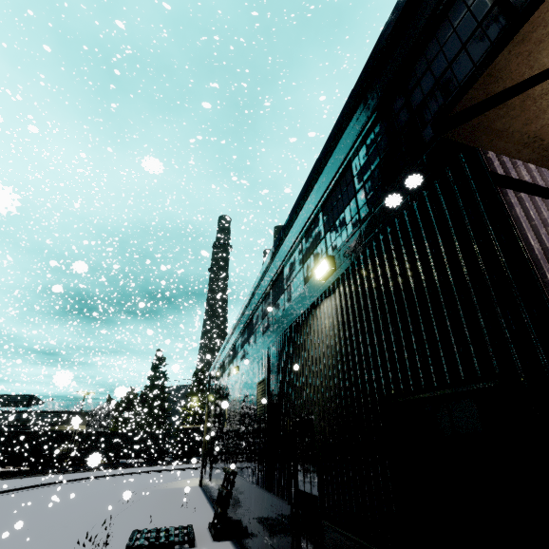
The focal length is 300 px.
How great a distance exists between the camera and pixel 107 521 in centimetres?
1214

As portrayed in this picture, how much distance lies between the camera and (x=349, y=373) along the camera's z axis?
4.27 m

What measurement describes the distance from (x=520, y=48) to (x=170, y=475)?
128ft

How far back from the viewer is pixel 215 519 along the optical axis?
1109 centimetres

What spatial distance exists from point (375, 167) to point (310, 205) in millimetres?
2305

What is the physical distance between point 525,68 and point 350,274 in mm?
2927

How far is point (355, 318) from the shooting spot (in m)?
4.30

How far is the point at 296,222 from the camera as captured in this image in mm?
7575

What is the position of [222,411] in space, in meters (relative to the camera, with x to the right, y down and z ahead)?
(-2.68, 7.20, 15.79)

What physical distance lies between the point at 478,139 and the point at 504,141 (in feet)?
0.80

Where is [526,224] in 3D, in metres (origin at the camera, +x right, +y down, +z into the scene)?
(1.96, -0.39, 2.32)

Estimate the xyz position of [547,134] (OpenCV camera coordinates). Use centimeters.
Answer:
(232, -119, 256)

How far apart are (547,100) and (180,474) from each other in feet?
129

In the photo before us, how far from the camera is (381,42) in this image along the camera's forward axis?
437cm

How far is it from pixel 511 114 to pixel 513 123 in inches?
4.3

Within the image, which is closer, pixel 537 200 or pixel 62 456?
pixel 537 200

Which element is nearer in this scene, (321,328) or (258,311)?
(321,328)

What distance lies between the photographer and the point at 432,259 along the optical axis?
9.94 feet

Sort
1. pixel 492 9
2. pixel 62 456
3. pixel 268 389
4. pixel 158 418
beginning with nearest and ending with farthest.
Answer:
pixel 492 9 → pixel 268 389 → pixel 62 456 → pixel 158 418

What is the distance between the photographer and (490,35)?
9.56 ft

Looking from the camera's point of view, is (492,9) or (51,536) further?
(51,536)

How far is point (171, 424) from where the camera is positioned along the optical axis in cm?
5834

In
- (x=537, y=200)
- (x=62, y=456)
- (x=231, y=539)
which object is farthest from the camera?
(x=62, y=456)
